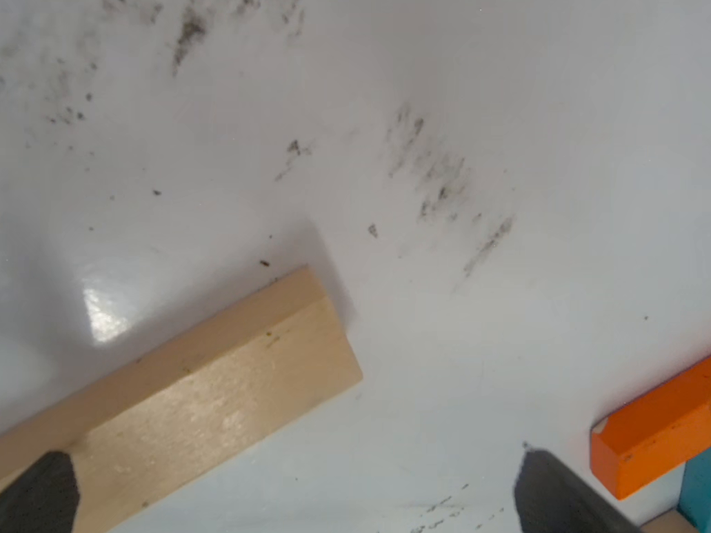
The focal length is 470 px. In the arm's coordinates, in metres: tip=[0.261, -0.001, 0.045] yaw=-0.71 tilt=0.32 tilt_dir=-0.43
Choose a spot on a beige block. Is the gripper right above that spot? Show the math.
Beige block: at (229, 381)
Where the gripper would land: (272, 404)
Gap right in the image ≈ -0.010 m
Gap up in the image ≈ 0.009 m
Image right, in the arm's axes = (cos(yaw), sin(yaw)) = (cos(-0.71), sin(-0.71)) = (0.758, -0.652)
Image up, in the arm's axes = (-sin(yaw), cos(yaw)) = (0.652, 0.758)
Move = gap right × image right + gap up × image up = -0.010 × (0.758, -0.652) + 0.009 × (0.652, 0.758) = (-0.002, 0.013) m
Goal = tip + move = (0.261, -0.001) + (-0.002, 0.013) = (0.259, 0.012) m
Distance to move = √((-0.002)² + 0.013²) = 0.013 m
Lined up (within 0.02 m)? 0.013 < 0.02, so yes
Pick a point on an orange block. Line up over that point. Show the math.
Orange block: at (702, 405)
Where the gripper would land: (272, 404)
Gap right in the image ≈ 0.168 m
Gap up in the image ≈ -0.047 m
Image right, in the arm's axes = (cos(yaw), sin(yaw)) = (cos(-0.71), sin(-0.71)) = (0.758, -0.652)
Image up, in the arm's axes = (-sin(yaw), cos(yaw)) = (0.652, 0.758)
Move = gap right × image right + gap up × image up = 0.168 × (0.758, -0.652) + (-0.047) × (0.652, 0.758) = (0.097, -0.145) m
Goal = tip + move = (0.261, -0.001) + (0.097, -0.145) = (0.358, -0.146) m
Distance to move = √(0.097² + (-0.145)²) = 0.174 m
Lined up before the move (within 0.02 m)? 0.174 ≥ 0.02, so no
